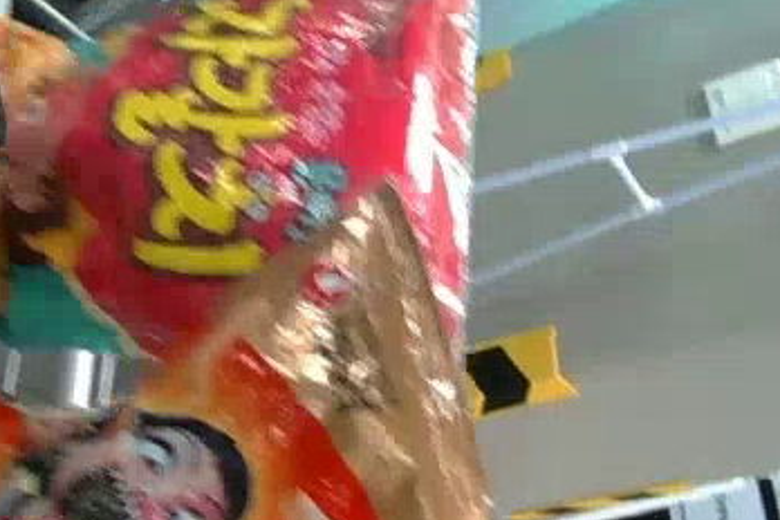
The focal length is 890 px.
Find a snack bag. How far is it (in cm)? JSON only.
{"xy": [254, 110], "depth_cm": 27.7}
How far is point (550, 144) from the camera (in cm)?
155.2
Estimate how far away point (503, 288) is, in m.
1.494
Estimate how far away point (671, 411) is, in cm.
150.1
